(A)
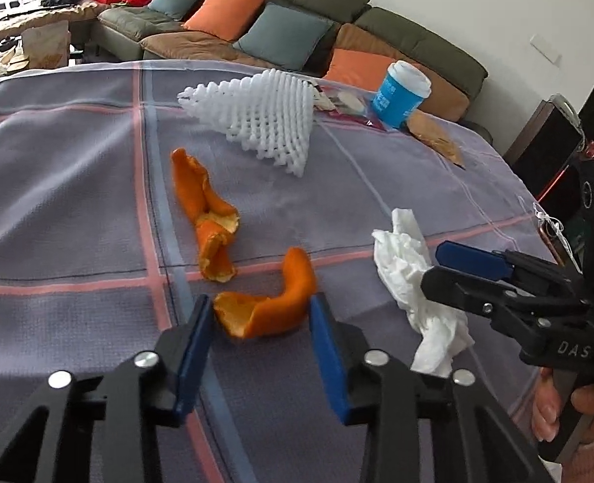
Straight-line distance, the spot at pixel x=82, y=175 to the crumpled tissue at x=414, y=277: 18.5 cm.
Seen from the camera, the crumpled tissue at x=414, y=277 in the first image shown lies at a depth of 15.1 cm.
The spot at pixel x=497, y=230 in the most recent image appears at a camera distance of 28.7 cm.
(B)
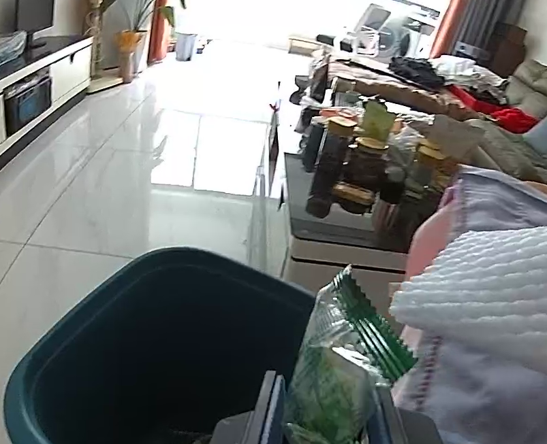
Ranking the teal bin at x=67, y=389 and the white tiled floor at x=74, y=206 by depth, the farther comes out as the white tiled floor.
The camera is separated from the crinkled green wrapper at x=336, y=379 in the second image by 10.6 cm.
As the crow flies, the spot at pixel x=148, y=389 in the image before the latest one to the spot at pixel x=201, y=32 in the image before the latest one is 180.0 cm.
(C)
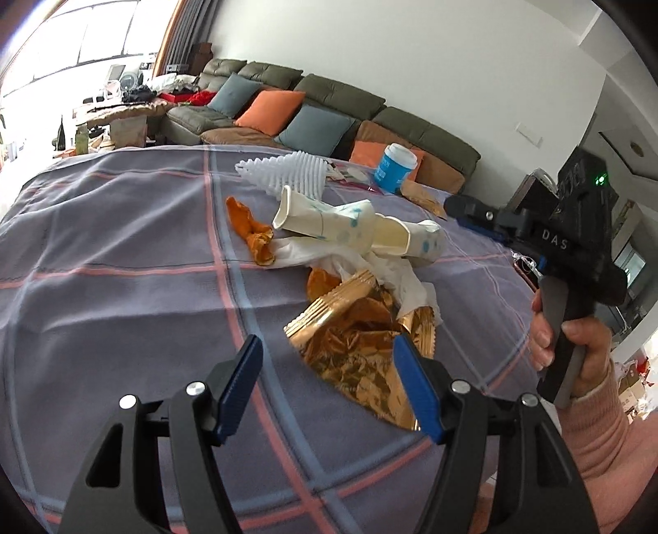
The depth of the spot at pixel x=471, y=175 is 132.6 cm.
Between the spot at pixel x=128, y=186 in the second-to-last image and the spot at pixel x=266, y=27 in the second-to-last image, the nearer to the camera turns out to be the spot at pixel x=128, y=186 in the second-to-last image.
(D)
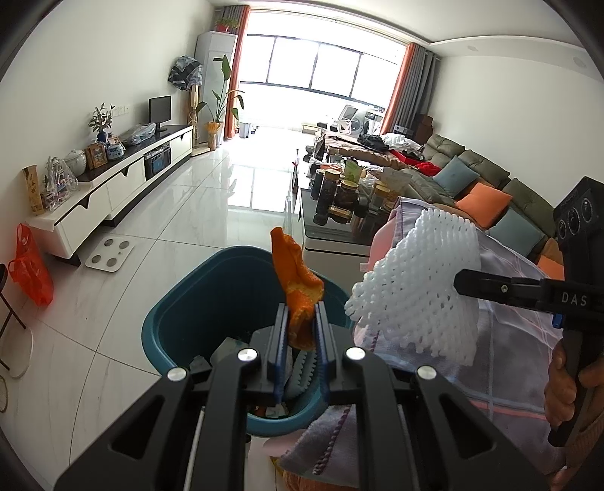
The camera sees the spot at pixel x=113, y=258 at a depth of 101.9 cm.
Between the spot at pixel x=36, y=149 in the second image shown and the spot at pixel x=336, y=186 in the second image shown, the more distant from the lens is the spot at pixel x=36, y=149 in the second image shown.
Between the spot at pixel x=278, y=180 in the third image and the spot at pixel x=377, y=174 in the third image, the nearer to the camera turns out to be the spot at pixel x=278, y=180 in the third image.
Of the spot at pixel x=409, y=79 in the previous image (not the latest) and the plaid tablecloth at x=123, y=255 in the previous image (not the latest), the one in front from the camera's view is the plaid tablecloth at x=123, y=255 in the previous image (not the latest).
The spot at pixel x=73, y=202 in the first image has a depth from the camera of 11.8 cm.
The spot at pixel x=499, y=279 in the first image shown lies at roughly 17.3 cm from the camera.
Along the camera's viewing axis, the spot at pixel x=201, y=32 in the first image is 131.8 cm out.
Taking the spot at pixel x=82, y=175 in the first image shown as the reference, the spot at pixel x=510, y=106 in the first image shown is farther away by 104.6 cm.
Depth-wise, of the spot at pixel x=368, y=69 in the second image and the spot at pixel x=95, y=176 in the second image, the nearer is the spot at pixel x=95, y=176 in the second image.
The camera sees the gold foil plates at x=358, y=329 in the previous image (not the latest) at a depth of 15.4 cm.
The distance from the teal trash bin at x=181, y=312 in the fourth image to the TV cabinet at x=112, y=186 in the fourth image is 148.7 cm.
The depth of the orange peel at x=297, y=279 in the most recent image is 13.9 cm.
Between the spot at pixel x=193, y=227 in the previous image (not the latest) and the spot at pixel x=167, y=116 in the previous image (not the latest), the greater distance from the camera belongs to the spot at pixel x=167, y=116 in the previous image (not the latest).
